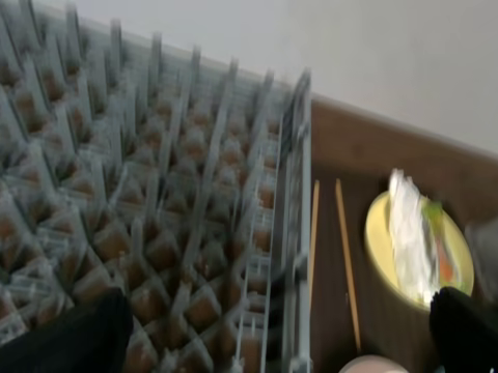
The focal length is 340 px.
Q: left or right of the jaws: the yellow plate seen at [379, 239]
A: right
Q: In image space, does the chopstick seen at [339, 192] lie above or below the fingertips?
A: above
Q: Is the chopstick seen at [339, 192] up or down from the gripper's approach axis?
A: down
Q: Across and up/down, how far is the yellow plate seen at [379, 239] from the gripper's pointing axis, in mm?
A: 151 right, then 215 down
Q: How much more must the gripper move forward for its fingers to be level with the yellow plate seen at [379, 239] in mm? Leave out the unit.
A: 340
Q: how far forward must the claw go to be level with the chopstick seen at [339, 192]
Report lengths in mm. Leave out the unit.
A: 393
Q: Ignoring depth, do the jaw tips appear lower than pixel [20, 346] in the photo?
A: no
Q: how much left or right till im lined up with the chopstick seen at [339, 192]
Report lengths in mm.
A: 97 right
